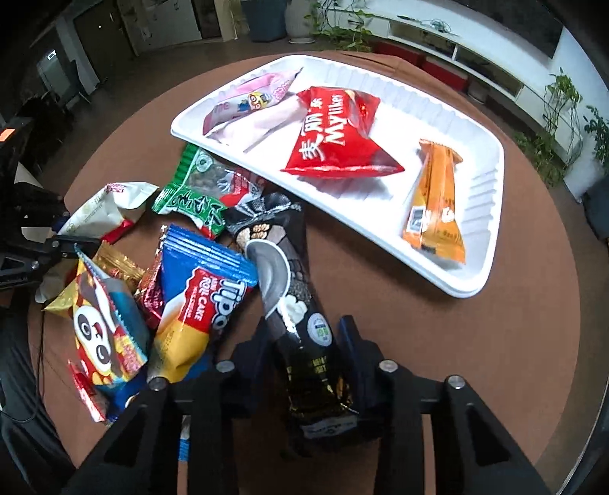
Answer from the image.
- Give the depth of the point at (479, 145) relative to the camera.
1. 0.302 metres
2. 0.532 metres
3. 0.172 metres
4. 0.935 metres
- 3.
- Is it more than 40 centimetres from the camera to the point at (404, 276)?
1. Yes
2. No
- 2.
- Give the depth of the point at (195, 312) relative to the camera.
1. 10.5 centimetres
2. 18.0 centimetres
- 1.
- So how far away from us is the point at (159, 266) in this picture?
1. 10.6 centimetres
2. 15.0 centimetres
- 1.
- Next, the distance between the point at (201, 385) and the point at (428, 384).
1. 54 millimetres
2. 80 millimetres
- 2.
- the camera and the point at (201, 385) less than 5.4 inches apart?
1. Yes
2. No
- 1.
